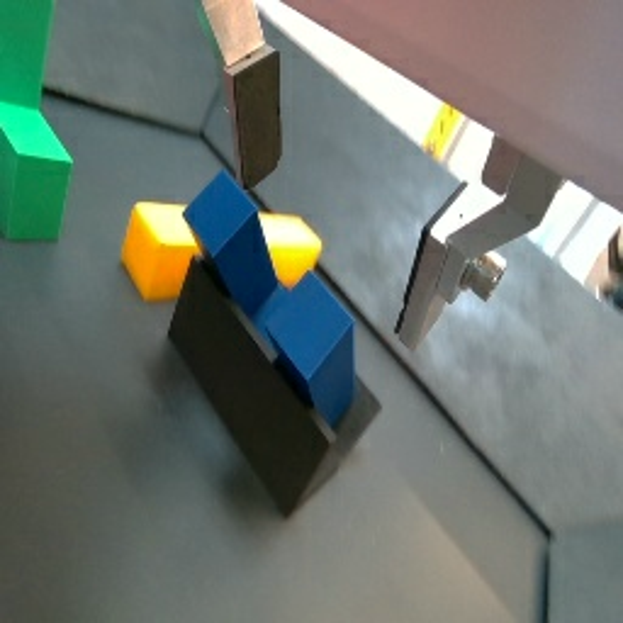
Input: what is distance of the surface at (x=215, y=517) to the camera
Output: Around 18.8cm.
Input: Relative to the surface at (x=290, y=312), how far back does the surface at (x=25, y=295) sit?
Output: Around 3.4cm.
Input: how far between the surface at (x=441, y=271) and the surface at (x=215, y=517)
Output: Around 14.4cm.
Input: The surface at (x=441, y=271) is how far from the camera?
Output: Around 10.3cm.
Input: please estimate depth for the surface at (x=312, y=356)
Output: Around 17.0cm.
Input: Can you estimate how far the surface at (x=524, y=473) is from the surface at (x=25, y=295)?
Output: Around 41.2cm.
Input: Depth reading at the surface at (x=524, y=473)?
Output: Around 35.9cm.
